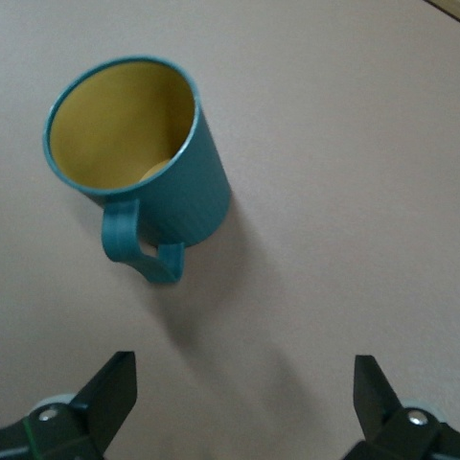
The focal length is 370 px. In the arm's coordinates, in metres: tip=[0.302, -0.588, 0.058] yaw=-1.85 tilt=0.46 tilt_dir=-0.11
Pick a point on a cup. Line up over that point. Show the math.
Cup: pixel (128, 141)
Spot straight below the gripper: (262, 375)
Gap right in the image ≈ -0.082 m
Gap up in the image ≈ 0.145 m
Image right, in the arm's axes = (cos(yaw), sin(yaw)) = (cos(-1.85), sin(-1.85)) = (-0.276, -0.961)
Image up, in the arm's axes = (-sin(yaw), cos(yaw)) = (0.961, -0.276)
Move = gap right * image right + gap up * image up = -0.082 * (-0.276, -0.961) + 0.145 * (0.961, -0.276) = (0.162, 0.039) m
Target = tip + move = (0.302, -0.588) + (0.162, 0.039) = (0.464, -0.549) m
Distance to move = sqrt(0.162^2 + 0.039^2) = 0.167 m
Lined up before moving (within 0.02 m)? 0.167 >= 0.02, so no
